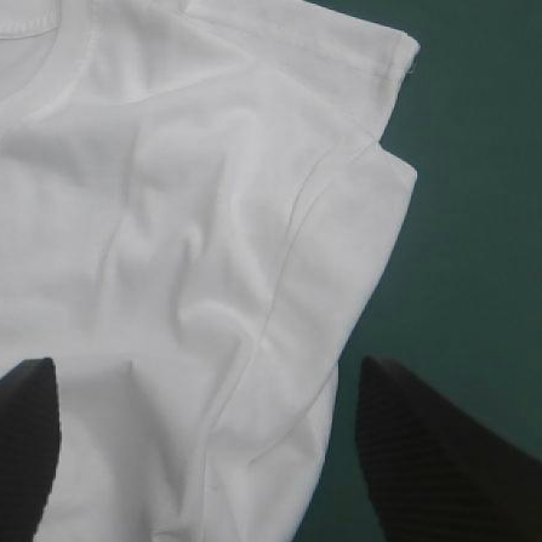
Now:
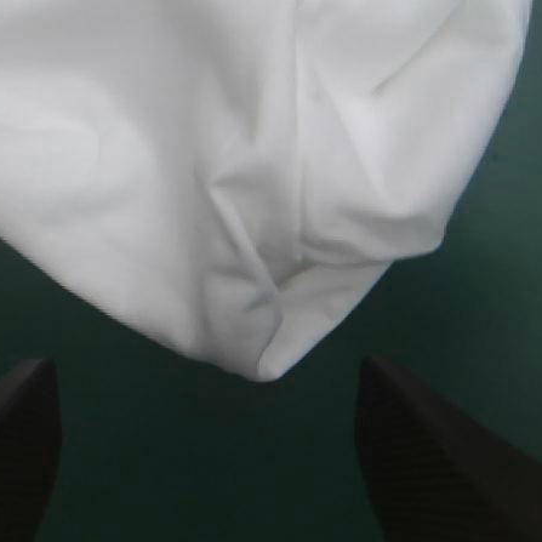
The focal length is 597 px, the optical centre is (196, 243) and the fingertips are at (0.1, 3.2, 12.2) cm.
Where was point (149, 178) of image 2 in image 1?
[107, 494]
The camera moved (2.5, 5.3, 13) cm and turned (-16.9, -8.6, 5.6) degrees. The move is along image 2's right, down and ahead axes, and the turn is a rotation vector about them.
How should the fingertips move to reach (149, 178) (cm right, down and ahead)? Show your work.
Match in image 1: (107, 494)
Lens distortion: small
Corrected for the turn = (107, 494) rotated by (16.9, 8.6, -5.6) degrees = (216, 306)
Disparity in y = 306 - 178 = 128 px
Pixels from centre = 306 - 243 = 63 px
Depth = (focal length × move down - pixels from centre × move ahead) / disparity = (597 × 5.3 - 63 × 13) / 128 = (3164.1 - 819) / 128 = 2345.1 / 128 = 18.3 cm
Right of the camera = (x - centre x) × depth / focal length = (149 - 196) × 18.3 / 597 = -1.4 cm
Down from the camera = (y - centre y) × depth / focal length = (178 - 243) × 18.3 / 597 = -2.0 cm
From the fingertips = (right, down, depth) - fingertips = (-1.4, -2.0, 18.3) - (0.1, 3.2, 12.2) = (-1.5, -5.2, 6.1) cm
Between the fingers? no
